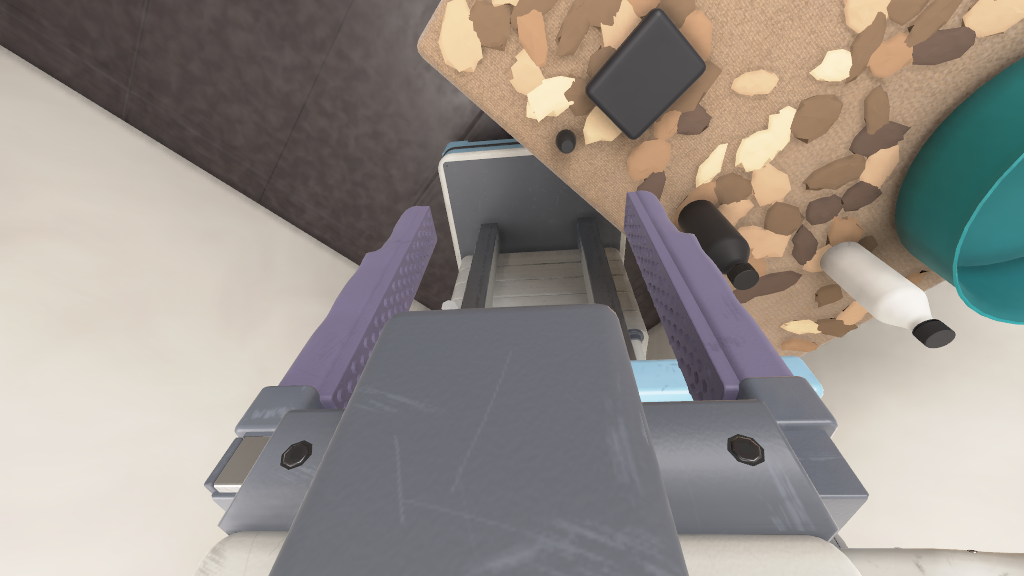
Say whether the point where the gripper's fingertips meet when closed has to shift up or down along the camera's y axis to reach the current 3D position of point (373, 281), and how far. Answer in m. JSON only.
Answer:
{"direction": "down", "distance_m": 0.028}

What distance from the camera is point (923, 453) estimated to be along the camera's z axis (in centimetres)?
84.8

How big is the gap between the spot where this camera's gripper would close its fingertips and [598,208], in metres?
0.484

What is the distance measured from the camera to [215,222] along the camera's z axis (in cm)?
128.7

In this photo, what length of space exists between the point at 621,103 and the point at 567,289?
63.0 cm

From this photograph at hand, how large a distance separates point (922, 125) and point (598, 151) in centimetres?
43.3

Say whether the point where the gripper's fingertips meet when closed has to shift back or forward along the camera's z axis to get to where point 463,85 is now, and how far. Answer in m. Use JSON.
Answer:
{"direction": "forward", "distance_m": 0.358}

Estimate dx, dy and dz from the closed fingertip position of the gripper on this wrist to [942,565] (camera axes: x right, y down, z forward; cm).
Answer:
(23.8, 18.8, 5.6)

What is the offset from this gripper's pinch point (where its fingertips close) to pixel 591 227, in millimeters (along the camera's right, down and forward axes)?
(225, -146, 967)

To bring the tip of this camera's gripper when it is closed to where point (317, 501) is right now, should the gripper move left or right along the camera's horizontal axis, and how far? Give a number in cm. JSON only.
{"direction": "left", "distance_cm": 2.3}

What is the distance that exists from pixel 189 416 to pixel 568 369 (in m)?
1.203

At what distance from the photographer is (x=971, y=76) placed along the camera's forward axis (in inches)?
19.37

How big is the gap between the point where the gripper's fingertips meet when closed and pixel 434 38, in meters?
0.447

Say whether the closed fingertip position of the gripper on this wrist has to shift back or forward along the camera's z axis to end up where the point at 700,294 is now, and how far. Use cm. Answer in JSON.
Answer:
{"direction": "back", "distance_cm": 6.6}

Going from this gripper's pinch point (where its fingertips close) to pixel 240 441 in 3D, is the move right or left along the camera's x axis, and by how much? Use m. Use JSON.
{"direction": "left", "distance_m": 0.059}

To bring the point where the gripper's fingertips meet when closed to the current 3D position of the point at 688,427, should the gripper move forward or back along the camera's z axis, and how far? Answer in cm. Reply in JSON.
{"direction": "back", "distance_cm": 10.7}

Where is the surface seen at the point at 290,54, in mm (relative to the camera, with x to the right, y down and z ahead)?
(-662, -697, 1162)

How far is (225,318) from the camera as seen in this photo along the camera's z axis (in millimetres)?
1115

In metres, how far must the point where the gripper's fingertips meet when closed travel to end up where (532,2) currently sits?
0.431

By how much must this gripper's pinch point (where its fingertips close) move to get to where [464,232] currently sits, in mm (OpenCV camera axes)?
(-158, -147, 1074)
